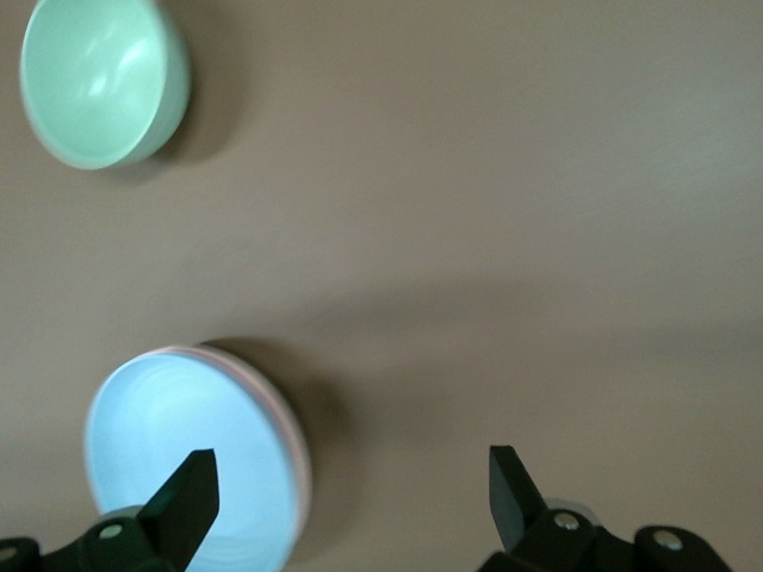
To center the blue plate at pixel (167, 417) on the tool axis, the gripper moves 15.8 cm to the left and 6.5 cm down.
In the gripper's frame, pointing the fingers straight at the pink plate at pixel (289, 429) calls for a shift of 5.6 cm to the left and 6.0 cm down.
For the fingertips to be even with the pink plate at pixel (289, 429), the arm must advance 16.0 cm.
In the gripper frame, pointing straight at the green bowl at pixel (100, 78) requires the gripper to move up.
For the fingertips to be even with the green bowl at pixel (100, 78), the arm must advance 21.1 cm.
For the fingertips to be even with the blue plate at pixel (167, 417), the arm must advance 19.2 cm.
